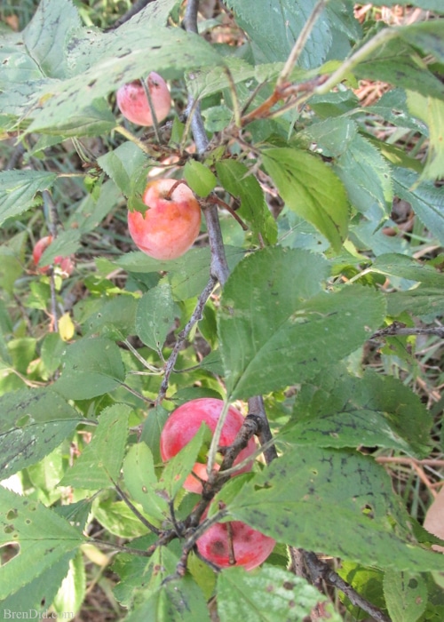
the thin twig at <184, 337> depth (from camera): 13.1 inches
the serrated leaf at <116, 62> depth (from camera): 8.7 inches
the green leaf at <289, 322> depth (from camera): 10.1 inches
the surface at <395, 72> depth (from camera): 8.6 inches
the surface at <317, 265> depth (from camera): 10.2 inches
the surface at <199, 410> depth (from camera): 11.9 inches
